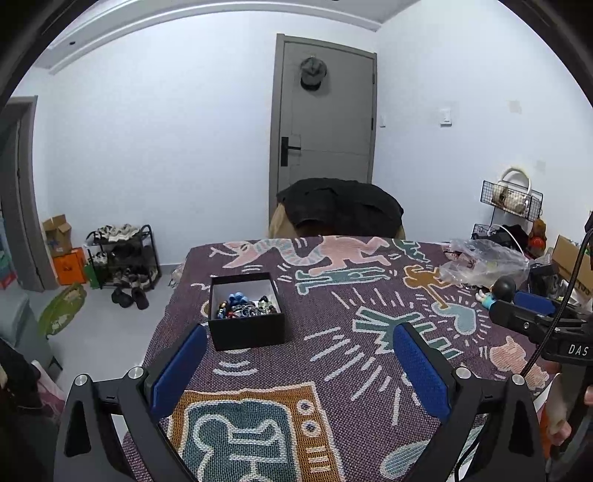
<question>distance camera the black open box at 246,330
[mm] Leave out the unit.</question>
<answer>295</answer>
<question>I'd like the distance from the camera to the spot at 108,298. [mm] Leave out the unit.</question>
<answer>1409</answer>
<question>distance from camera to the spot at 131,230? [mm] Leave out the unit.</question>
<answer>1460</answer>
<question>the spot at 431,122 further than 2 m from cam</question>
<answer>No</answer>
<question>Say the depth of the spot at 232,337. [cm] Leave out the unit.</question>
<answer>29.2</answer>
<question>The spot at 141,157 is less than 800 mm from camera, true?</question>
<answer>No</answer>
